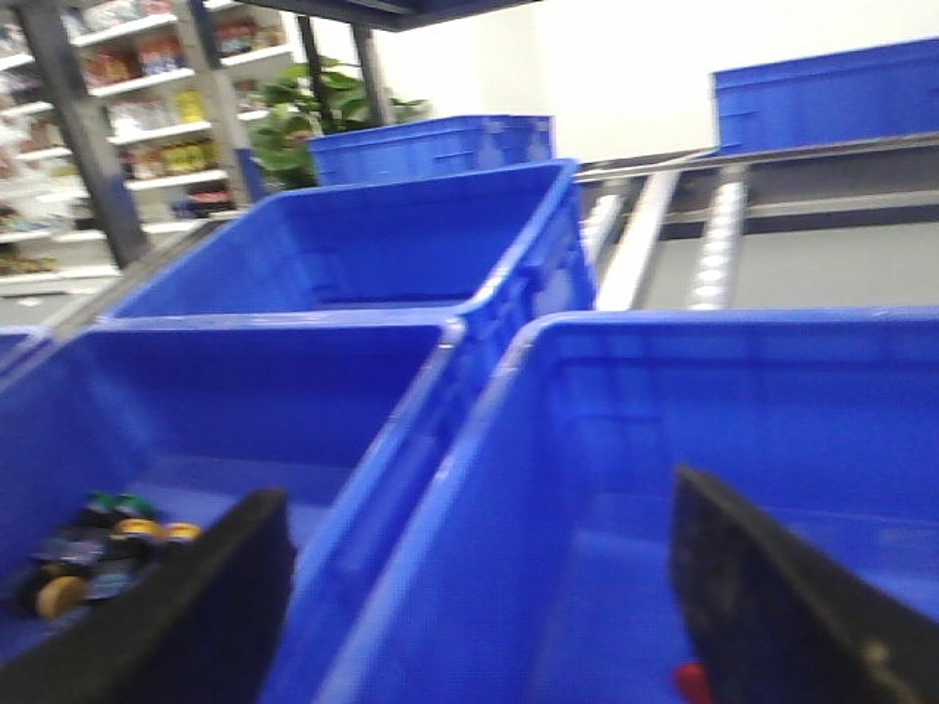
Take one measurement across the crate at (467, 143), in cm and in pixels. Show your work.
True span ≈ 64.6 cm
Edge pixels: (316, 165), (551, 131)
Span in the image = √((551 − 316)² + (165 − 131)²) = 237 px
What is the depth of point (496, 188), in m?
0.817
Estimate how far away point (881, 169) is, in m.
0.982
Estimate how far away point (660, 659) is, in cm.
44.3
